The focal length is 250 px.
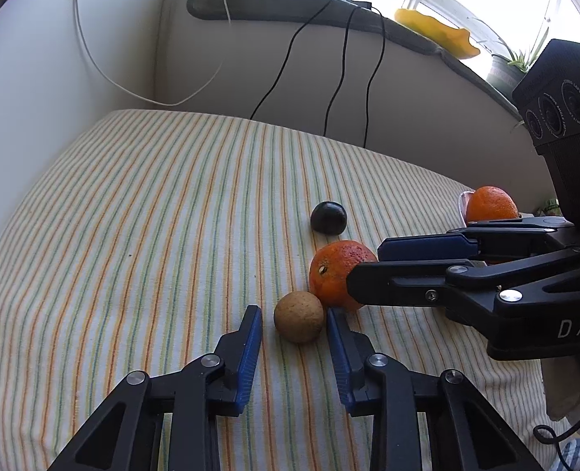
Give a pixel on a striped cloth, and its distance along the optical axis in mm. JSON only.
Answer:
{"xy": [143, 229], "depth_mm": 135}

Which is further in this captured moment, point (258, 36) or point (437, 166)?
point (437, 166)

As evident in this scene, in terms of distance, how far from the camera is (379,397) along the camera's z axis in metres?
0.062

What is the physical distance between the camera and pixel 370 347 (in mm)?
84

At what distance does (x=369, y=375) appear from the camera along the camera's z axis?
0.071m

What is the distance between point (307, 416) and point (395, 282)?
7.0 cm

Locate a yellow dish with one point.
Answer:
[435, 32]

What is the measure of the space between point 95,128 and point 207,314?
0.793 ft

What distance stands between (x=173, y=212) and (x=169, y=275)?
47mm

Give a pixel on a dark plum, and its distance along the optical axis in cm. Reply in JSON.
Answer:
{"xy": [328, 217], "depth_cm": 16.2}

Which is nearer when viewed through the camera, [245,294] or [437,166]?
[245,294]

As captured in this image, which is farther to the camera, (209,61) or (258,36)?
(209,61)

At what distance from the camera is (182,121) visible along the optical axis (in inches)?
9.10

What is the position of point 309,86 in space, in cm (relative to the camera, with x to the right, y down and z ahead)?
(3.1, -23.9, 35.5)

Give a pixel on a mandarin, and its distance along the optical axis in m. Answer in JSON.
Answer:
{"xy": [339, 273], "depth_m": 0.116}

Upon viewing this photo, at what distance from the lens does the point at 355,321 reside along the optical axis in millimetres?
132

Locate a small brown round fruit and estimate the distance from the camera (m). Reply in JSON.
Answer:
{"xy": [298, 317], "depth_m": 0.106}

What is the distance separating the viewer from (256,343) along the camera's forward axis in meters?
0.096

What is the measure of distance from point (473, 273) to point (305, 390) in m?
0.085

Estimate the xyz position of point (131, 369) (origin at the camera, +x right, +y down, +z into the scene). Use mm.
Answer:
(-71, 58, 84)

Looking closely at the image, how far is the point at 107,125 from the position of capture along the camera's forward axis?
0.657ft

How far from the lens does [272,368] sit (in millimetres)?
104
